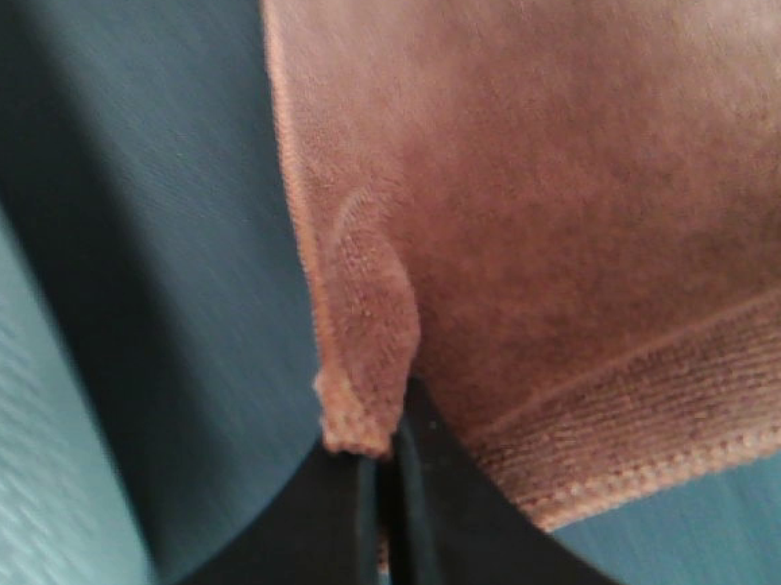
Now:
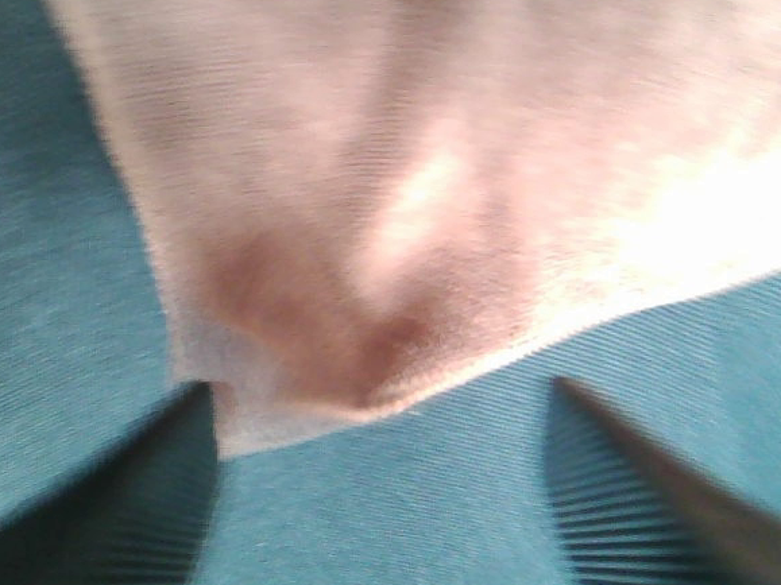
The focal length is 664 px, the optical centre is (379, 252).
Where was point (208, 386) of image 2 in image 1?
on the gripper
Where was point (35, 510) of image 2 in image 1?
on the gripper
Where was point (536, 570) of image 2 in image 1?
out of view
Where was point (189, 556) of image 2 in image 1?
on the gripper
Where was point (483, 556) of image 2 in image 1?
out of view
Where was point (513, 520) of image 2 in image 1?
out of view
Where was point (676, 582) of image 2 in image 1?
on the gripper
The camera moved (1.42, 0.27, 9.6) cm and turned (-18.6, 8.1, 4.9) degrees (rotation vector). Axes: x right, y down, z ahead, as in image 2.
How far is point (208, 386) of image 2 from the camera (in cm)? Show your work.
Same point in image 1: it moves with the camera, so can't triangulate
Estimated depth ≈ 11.3 cm
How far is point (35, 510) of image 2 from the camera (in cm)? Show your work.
Same point in image 1: it moves with the camera, so can't triangulate
Estimated depth ≈ 7.7 cm
